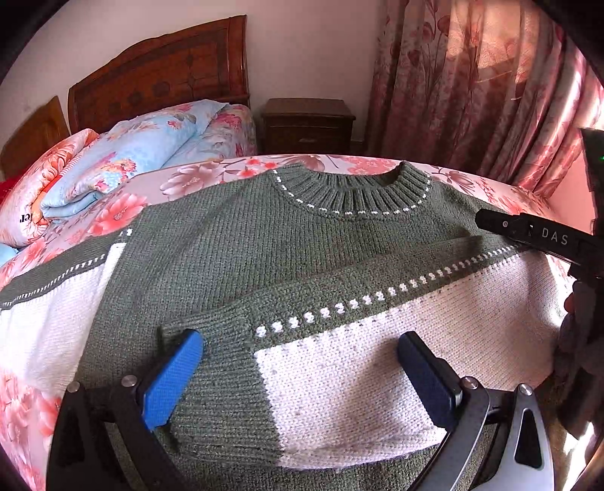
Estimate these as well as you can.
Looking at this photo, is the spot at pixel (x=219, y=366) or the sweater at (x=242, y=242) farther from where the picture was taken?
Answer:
the sweater at (x=242, y=242)
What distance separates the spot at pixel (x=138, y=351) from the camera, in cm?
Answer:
10.4 centimeters
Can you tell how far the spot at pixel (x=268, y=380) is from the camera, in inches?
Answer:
3.9 inches
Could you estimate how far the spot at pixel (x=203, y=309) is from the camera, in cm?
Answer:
12.6 centimeters
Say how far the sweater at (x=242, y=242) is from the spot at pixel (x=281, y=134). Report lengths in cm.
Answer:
110.9 centimeters
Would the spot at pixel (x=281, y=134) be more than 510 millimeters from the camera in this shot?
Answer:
yes
